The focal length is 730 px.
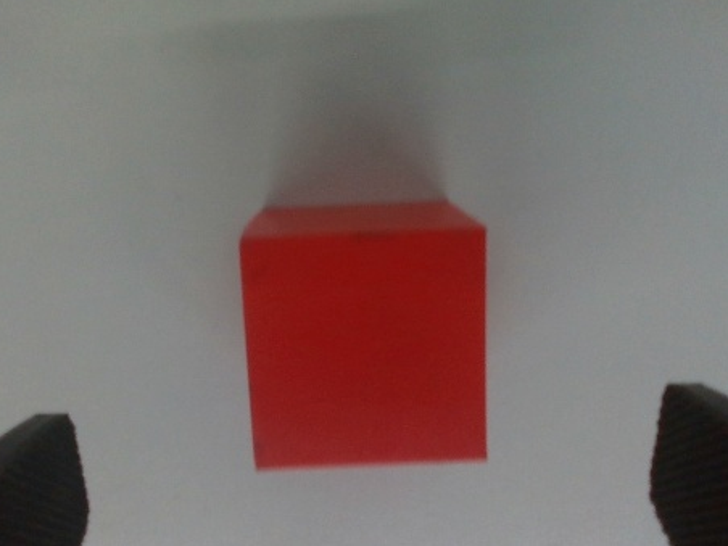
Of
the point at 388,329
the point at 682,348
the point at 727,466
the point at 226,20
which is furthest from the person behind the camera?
the point at 682,348

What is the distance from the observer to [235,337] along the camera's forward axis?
19.7 cm

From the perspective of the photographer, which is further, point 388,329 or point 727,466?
point 388,329

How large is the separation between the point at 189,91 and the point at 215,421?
8.9 centimetres

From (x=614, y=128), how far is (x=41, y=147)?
0.485 feet

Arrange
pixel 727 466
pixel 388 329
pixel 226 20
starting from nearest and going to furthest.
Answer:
pixel 727 466, pixel 388 329, pixel 226 20

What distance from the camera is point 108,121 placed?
0.186m

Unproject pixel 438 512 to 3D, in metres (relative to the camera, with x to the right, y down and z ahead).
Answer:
(0.022, 0.069, 0.211)

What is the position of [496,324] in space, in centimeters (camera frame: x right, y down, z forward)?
(3.6, 1.4, 20.1)

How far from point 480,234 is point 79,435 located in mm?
129

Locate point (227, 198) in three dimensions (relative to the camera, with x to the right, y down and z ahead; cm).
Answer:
(-3.6, -1.9, 19.0)

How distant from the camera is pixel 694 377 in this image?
205 millimetres

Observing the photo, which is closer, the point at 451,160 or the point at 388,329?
the point at 388,329

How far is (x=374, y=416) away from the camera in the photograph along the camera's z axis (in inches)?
5.92

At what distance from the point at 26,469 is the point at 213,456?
0.108 meters

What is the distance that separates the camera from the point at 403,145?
0.189m

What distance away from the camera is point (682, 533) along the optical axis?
0.367 ft

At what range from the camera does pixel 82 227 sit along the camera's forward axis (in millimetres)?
191

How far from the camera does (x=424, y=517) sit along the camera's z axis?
0.211m

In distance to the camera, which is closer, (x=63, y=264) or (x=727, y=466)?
(x=727, y=466)

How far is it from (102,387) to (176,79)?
0.281ft

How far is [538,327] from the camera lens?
20.2 cm

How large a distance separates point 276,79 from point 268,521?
0.123 metres
